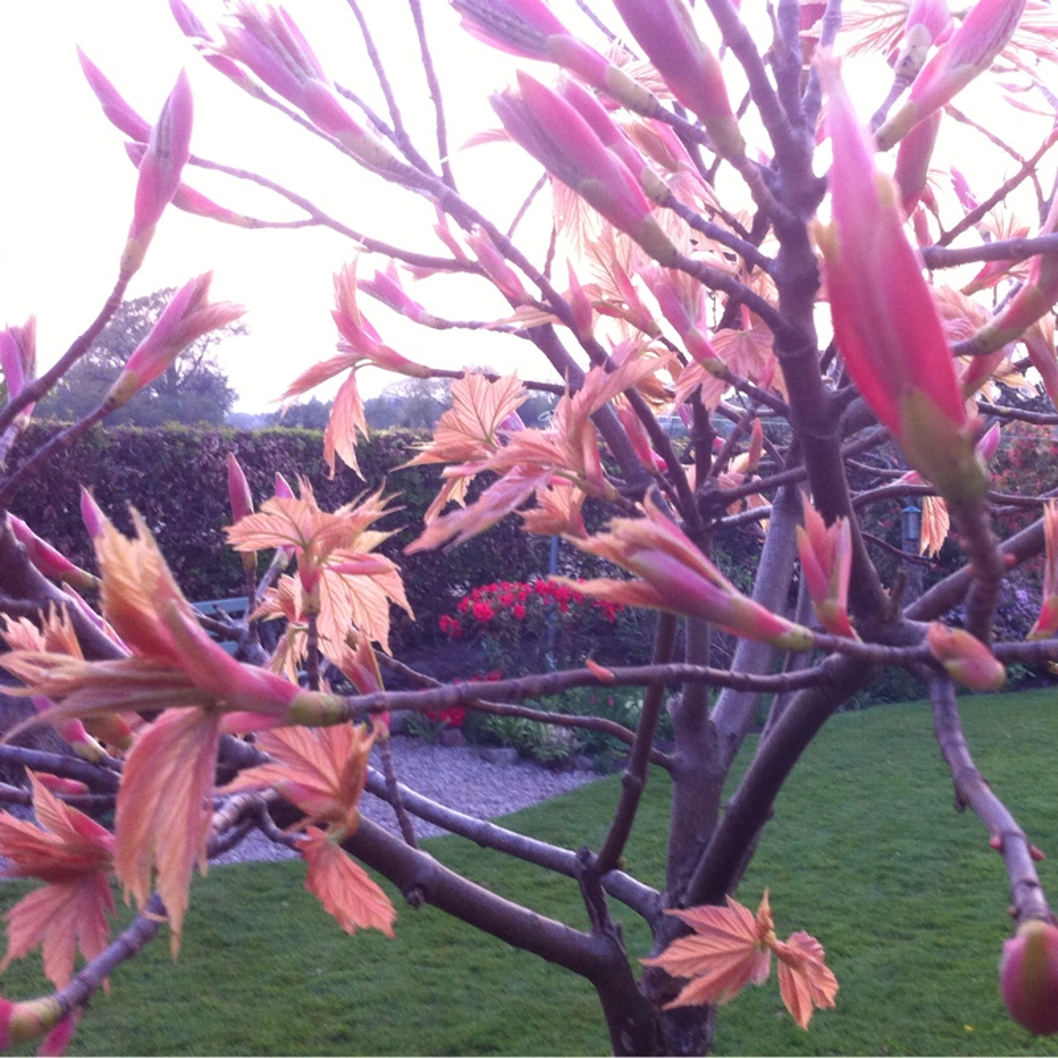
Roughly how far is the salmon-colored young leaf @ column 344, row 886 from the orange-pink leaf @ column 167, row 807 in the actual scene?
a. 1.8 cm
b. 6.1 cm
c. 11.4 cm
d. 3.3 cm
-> b. 6.1 cm
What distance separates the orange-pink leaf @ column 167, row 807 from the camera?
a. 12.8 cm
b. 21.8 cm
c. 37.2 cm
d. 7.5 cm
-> c. 37.2 cm
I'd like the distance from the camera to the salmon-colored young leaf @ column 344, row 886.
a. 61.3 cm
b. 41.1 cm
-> b. 41.1 cm
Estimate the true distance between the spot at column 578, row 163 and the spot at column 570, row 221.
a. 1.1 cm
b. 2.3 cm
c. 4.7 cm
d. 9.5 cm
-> c. 4.7 cm
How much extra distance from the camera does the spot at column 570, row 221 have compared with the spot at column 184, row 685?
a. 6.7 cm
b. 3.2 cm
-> a. 6.7 cm
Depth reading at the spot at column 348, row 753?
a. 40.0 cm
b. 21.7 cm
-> a. 40.0 cm
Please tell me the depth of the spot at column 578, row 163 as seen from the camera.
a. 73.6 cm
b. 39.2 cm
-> b. 39.2 cm
